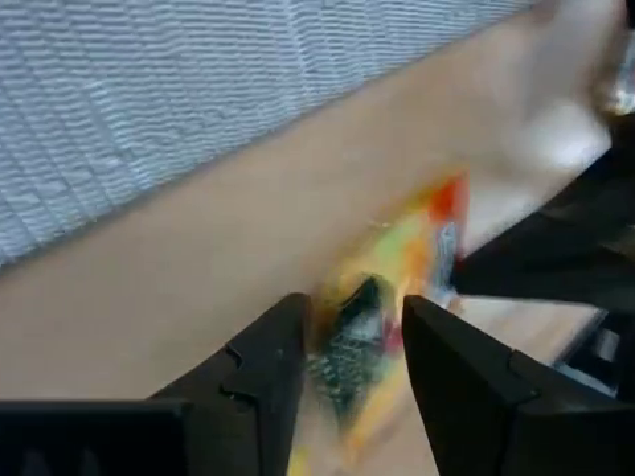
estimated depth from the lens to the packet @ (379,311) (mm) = 131
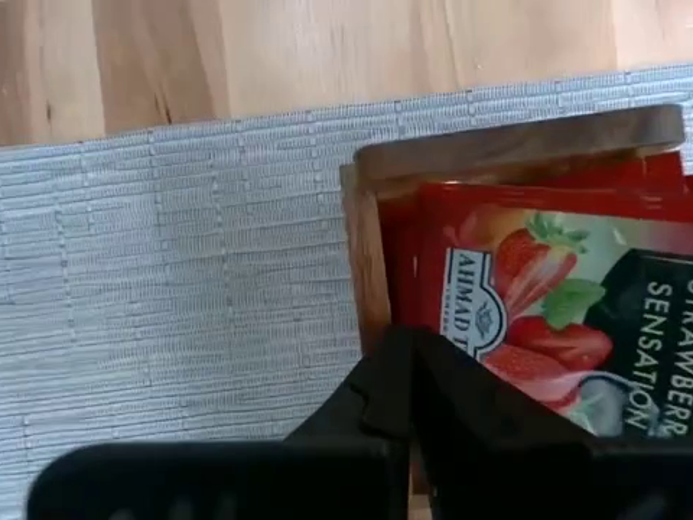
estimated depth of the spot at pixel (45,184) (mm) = 156
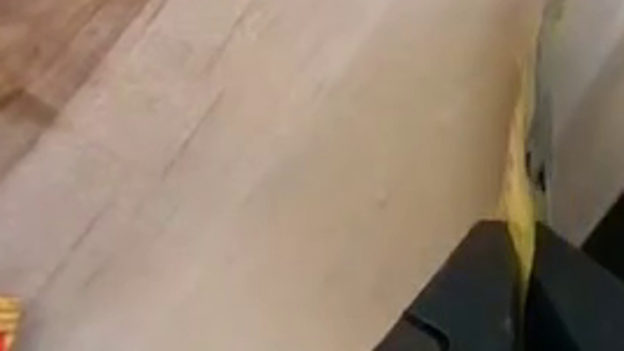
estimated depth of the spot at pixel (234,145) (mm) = 100
